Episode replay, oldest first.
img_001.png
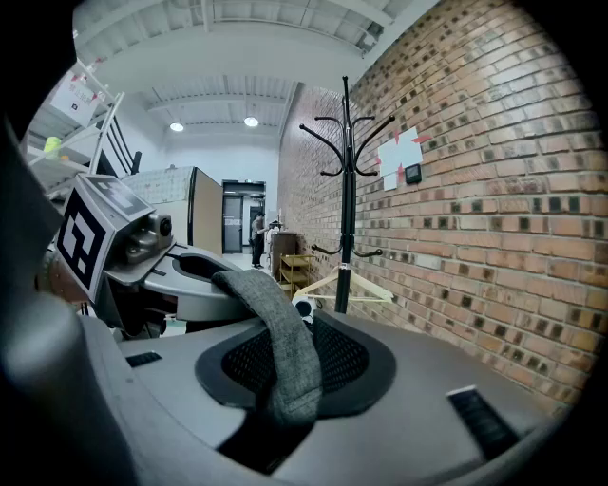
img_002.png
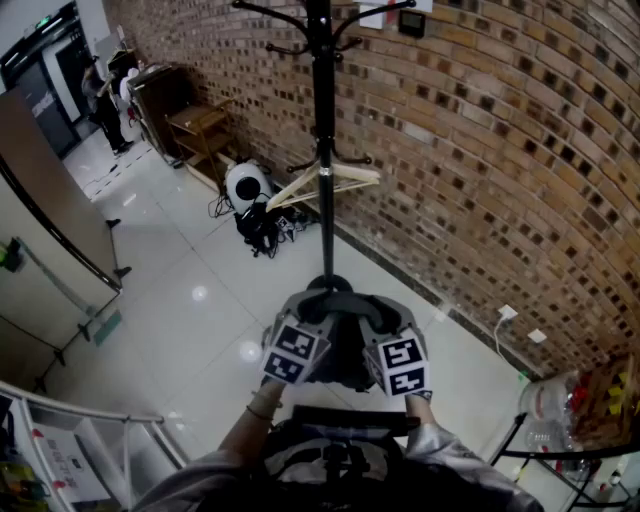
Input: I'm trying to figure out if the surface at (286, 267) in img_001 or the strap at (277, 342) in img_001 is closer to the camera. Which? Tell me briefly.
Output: Going with the strap at (277, 342) in img_001.
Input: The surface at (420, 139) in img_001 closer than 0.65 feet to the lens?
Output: No
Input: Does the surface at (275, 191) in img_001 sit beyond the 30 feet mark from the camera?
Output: No
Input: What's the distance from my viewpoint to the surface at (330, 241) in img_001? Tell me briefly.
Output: Looks like 4.7 feet.
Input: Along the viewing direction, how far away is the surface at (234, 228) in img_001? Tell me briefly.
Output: The camera is 15.6 feet from the surface at (234, 228) in img_001.
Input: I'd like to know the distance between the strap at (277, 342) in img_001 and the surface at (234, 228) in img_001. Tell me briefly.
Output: I'd say 17.3 feet.
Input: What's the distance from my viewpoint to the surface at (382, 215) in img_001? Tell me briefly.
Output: That's 2.6 feet.
